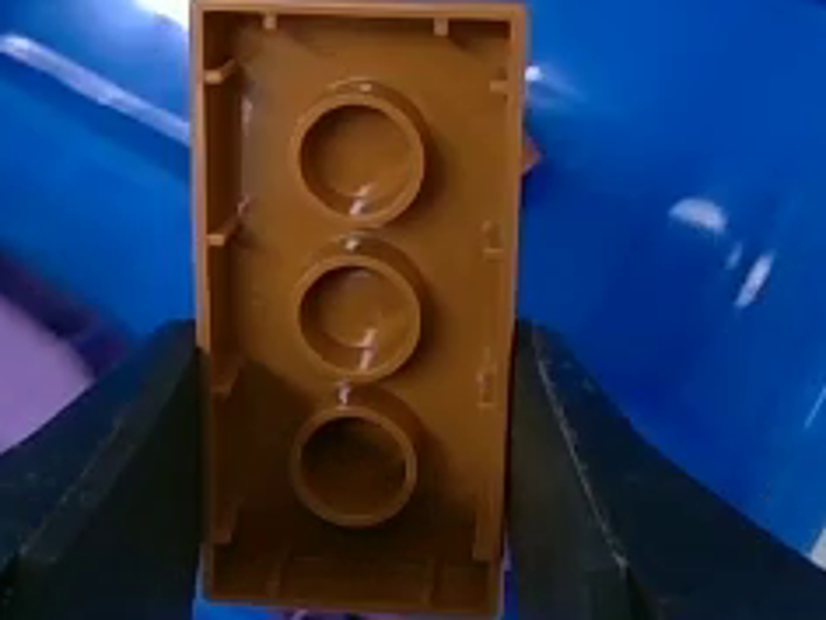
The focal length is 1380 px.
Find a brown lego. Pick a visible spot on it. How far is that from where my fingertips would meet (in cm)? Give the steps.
Where the fingertips would meet: pixel (354, 359), depth ≈ 14.9 cm
Brown lego: pixel (358, 120), depth ≈ 13.1 cm
Forward = object depth - fingertip depth = 13.1 - 14.9 = -1.8 cm
Right of the fingertips ≈ 0.1 cm
Down from the fingertips ≈ -2.5 cm
Total distance = √(forward² + right² + down²) = √((-1.8)² + 0.1² + (-2.5)²) = 3.1 cm
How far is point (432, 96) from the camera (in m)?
0.130
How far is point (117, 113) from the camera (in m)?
0.268
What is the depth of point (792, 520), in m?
0.184
